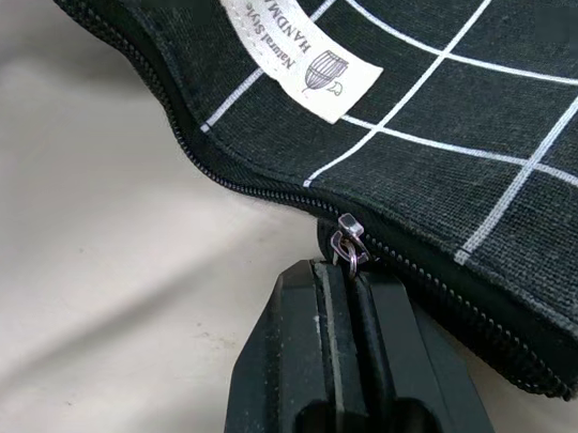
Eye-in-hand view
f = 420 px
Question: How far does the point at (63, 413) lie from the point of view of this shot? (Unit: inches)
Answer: about 3.9 in

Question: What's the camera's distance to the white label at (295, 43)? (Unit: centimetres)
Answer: about 11.6 cm

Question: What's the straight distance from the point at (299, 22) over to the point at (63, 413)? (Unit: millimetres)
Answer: about 119 mm

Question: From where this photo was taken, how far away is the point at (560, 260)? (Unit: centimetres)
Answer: about 7.2 cm

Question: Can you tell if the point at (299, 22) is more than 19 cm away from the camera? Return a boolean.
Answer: false

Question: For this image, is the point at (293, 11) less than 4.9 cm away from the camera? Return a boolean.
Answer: false

